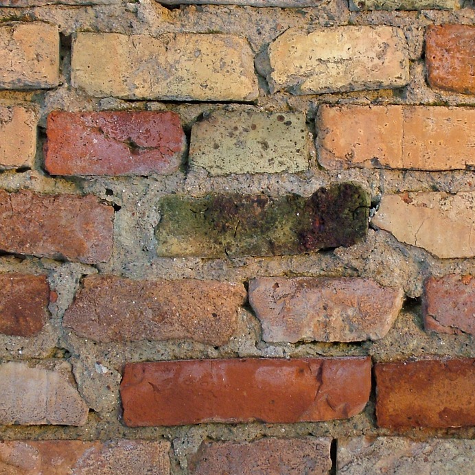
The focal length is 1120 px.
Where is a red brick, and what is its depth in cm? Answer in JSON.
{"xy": [244, 390], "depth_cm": 98.0}
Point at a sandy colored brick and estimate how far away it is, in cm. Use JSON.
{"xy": [165, 66], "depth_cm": 97.8}
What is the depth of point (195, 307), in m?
0.98
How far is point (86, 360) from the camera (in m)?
0.99
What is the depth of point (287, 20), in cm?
98.5
